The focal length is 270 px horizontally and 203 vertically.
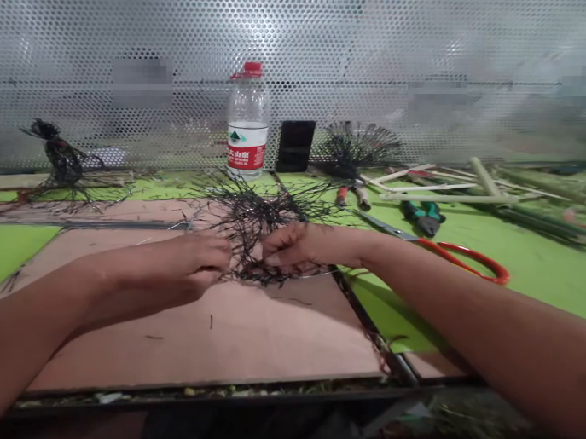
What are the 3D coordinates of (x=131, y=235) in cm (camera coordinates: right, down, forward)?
(-26.2, 3.6, 39.6)

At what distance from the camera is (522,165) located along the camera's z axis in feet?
3.21

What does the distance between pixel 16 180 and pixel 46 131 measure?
0.997 ft

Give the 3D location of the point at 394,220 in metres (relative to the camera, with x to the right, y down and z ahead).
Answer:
(0.174, -0.001, 0.536)

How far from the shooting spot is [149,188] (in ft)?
1.85

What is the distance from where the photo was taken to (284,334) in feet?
0.93

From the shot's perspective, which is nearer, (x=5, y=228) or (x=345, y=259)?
(x=345, y=259)

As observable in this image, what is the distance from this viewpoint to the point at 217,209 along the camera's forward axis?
0.50 metres

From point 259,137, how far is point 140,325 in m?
0.51

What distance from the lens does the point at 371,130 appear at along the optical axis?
2.360 ft

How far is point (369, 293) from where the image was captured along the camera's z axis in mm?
349

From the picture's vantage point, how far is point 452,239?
50.6 centimetres

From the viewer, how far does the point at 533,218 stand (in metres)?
0.59

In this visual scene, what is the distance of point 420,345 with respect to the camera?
0.964 ft

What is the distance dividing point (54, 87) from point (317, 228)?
1.14m

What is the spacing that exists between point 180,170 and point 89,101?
57.1cm

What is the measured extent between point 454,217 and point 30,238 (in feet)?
2.42

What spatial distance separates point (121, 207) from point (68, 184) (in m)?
0.15

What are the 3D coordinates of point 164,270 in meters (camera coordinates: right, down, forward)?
(-0.129, 0.069, 0.254)
